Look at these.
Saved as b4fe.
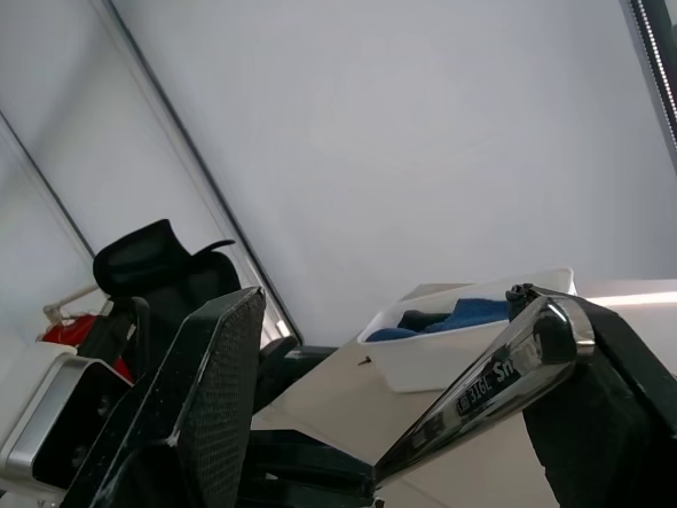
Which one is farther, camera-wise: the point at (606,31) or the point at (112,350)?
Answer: the point at (606,31)
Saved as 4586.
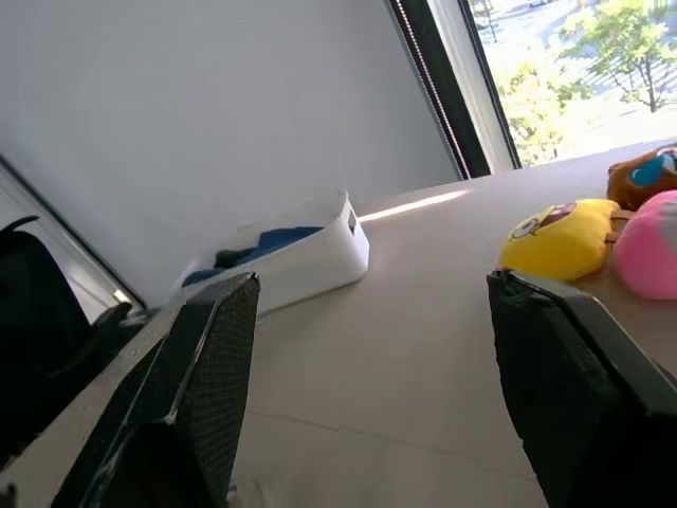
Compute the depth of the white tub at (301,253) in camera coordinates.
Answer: 489mm
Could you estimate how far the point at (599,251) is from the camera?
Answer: 309mm
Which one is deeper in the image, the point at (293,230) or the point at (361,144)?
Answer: the point at (361,144)
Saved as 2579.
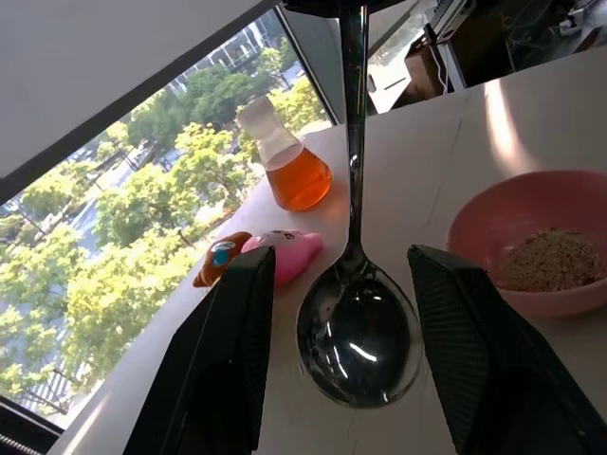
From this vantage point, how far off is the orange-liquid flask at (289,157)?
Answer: 527mm
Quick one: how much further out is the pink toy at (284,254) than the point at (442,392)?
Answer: 337mm
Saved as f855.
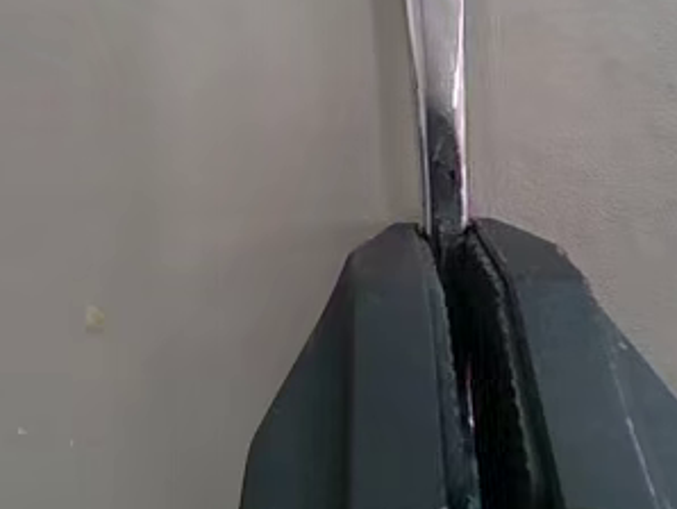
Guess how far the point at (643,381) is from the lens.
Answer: 70mm
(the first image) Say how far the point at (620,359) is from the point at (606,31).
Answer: 768mm
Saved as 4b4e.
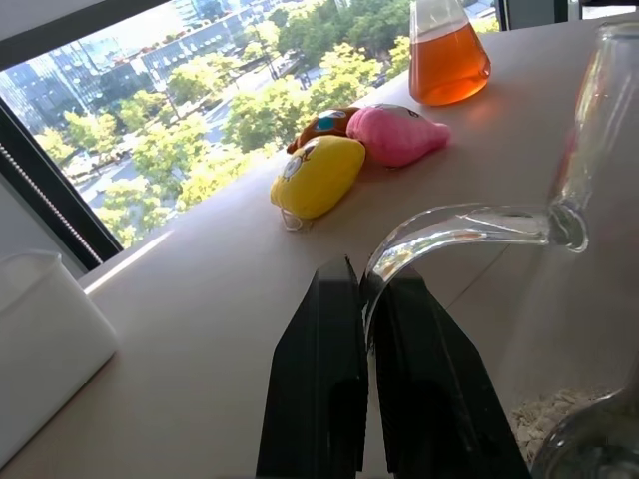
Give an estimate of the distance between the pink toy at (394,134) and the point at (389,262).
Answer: 292mm
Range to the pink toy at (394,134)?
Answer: 353mm
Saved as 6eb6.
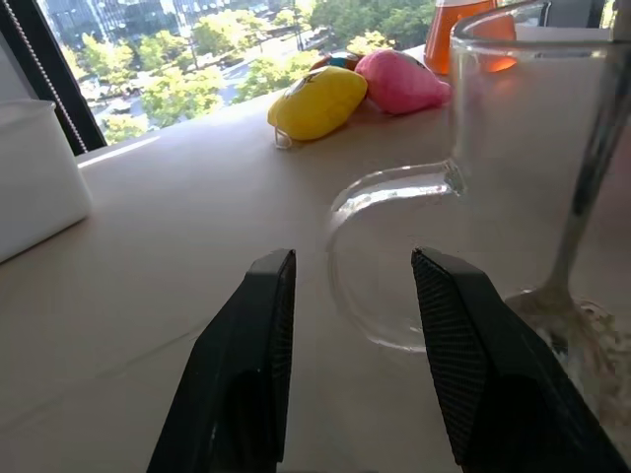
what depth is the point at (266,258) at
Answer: 93mm
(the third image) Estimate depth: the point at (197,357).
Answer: 62mm
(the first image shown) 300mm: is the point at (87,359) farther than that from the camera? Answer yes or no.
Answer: no
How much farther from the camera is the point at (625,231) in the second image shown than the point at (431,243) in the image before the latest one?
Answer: 208mm
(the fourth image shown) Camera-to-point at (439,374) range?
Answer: 69mm
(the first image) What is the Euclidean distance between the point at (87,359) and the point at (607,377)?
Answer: 157mm
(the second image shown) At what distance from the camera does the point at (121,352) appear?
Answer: 730mm
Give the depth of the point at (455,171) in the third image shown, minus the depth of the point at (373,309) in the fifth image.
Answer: 350mm
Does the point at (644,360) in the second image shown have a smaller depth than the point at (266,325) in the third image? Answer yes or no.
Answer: yes
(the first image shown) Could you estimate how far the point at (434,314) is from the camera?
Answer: 570mm
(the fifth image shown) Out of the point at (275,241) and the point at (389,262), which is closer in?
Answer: the point at (389,262)
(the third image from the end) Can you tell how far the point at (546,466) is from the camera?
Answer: 63mm
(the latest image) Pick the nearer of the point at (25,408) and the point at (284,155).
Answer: the point at (25,408)
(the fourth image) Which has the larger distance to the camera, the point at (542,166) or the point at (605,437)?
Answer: the point at (542,166)
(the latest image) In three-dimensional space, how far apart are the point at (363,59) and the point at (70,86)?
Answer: 481mm
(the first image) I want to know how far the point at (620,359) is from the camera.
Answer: 65mm
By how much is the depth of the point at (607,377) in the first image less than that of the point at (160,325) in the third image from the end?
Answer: 38mm
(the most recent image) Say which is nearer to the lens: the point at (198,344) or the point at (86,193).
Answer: the point at (198,344)
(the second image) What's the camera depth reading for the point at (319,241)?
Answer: 476mm
